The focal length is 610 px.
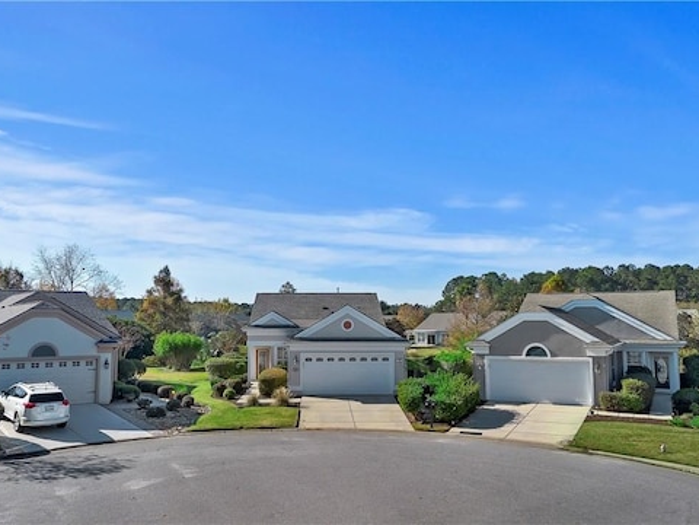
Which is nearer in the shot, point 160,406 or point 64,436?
point 64,436

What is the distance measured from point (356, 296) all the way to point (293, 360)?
839 centimetres

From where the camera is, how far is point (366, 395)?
29414 millimetres

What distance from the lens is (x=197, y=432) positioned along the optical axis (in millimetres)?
21265

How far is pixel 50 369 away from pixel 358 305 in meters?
17.2

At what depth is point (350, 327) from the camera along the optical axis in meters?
30.8

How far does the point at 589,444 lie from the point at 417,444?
17.4 feet

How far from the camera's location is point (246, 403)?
26.7 metres

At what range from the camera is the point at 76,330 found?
25386 mm

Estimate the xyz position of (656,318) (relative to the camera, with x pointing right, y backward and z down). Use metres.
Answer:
(15.94, -32.34, 2.92)

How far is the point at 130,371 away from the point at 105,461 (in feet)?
59.1

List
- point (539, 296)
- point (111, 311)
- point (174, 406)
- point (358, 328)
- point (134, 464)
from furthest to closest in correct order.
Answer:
1. point (111, 311)
2. point (539, 296)
3. point (358, 328)
4. point (174, 406)
5. point (134, 464)

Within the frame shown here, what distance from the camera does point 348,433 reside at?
2121 centimetres

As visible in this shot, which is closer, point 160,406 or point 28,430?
point 28,430

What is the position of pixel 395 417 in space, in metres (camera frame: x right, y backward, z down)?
(1.81, -24.29, 6.15)

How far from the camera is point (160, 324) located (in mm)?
59077

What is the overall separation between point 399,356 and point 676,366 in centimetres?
1345

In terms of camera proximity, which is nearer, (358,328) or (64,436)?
(64,436)

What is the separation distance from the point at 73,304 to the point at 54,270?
32144 mm

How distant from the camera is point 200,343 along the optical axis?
45204mm

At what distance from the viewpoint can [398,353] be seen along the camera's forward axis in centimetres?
3018

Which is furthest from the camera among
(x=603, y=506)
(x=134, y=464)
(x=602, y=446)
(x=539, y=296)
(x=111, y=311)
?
(x=111, y=311)

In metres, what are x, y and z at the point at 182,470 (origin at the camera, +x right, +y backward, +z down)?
(-4.13, -15.01, 5.14)
